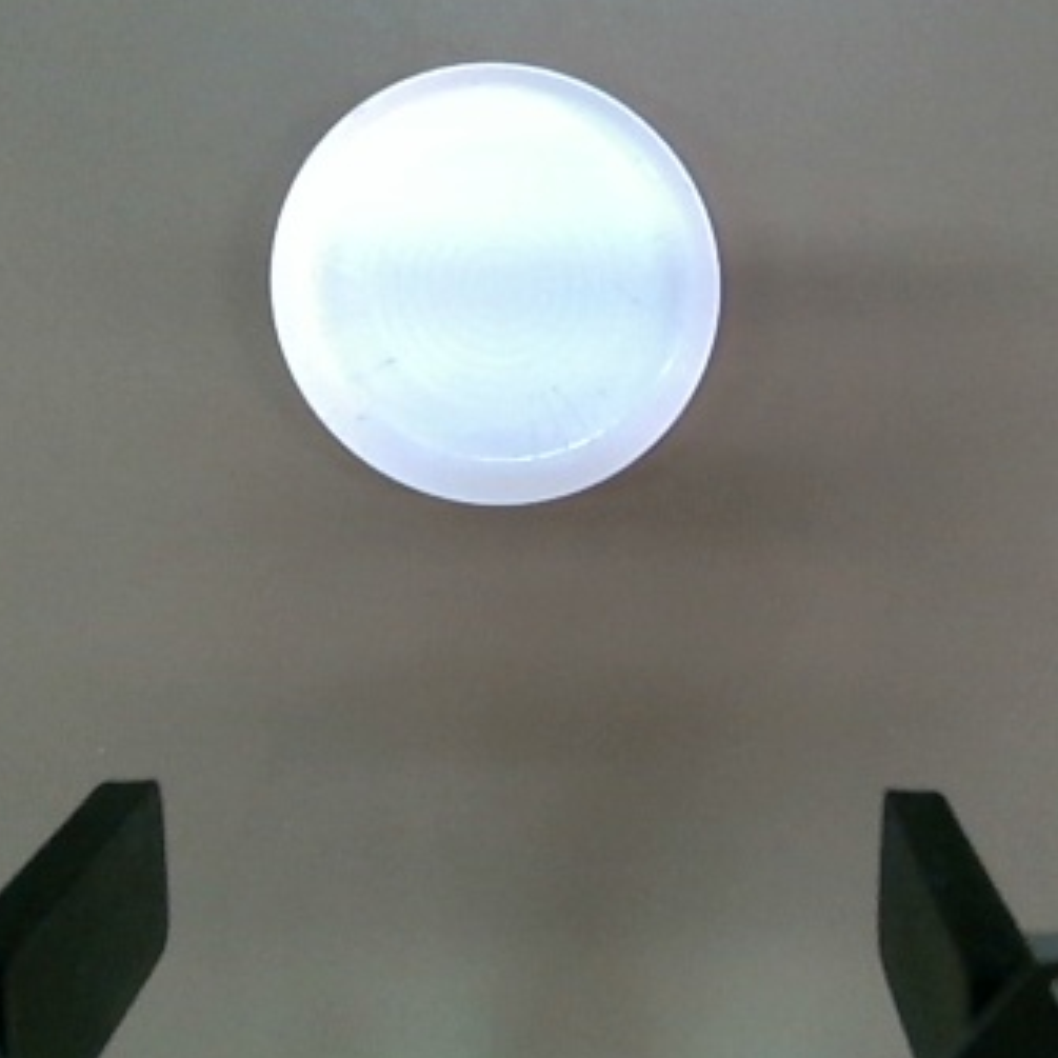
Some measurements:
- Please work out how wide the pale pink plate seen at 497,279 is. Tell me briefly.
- Maybe 185 millimeters.
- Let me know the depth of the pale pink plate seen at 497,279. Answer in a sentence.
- That's 513 millimeters.
